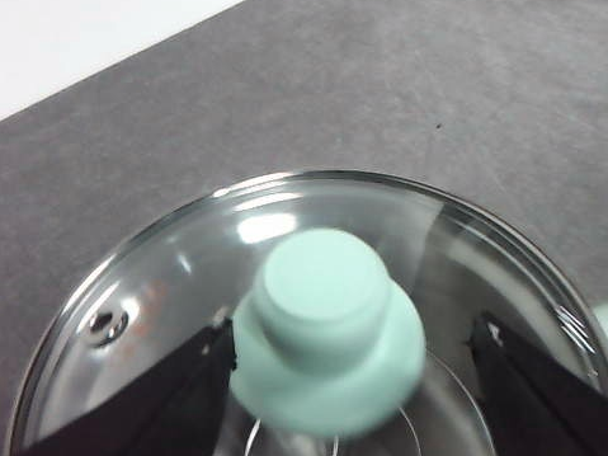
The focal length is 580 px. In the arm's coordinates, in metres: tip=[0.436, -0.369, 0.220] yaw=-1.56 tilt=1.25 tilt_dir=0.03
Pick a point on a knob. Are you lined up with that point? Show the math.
Knob: pixel (324, 328)
Spot straight below the gripper: (359, 355)
Offset right in the picture ≈ -0.007 m
Offset up in the picture ≈ 0.003 m
Picture right, in the arm's axes = (cos(yaw), sin(yaw)) = (cos(-1.56), sin(-1.56)) = (0.011, -1.000)
Picture up, in the arm's axes = (-sin(yaw), cos(yaw)) = (1.000, 0.011)
Move = offset right × picture right + offset up × picture up = -0.007 × (0.011, -1.000) + 0.003 × (1.000, 0.011) = (0.003, 0.007) m
Goal = tip + move = (0.436, -0.369) + (0.003, 0.007) = (0.439, -0.362) m
Length of the move = √(0.003² + 0.007²) = 0.008 m
Lined up (within 0.02 m)? 0.008 < 0.02, so yes
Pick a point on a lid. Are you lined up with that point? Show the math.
Lid: pixel (192, 271)
Spot straight below the gripper: (359, 355)
Offset right in the picture ≈ -0.058 m
Offset up in the picture ≈ 0.061 m
Picture right, in the arm's axes = (cos(yaw), sin(yaw)) = (cos(-1.56), sin(-1.56)) = (0.011, -1.000)
Picture up, in the arm's axes = (-sin(yaw), cos(yaw)) = (1.000, 0.011)
Move = offset right × picture right + offset up × picture up = -0.058 × (0.011, -1.000) + 0.061 × (1.000, 0.011) = (0.060, 0.059) m
Goal = tip + move = (0.436, -0.369) + (0.060, 0.059) = (0.496, -0.310) m
Length of the move = √(0.060² + 0.059²) = 0.084 m
Lined up (within 0.02 m)? 0.084 ≥ 0.02, so no
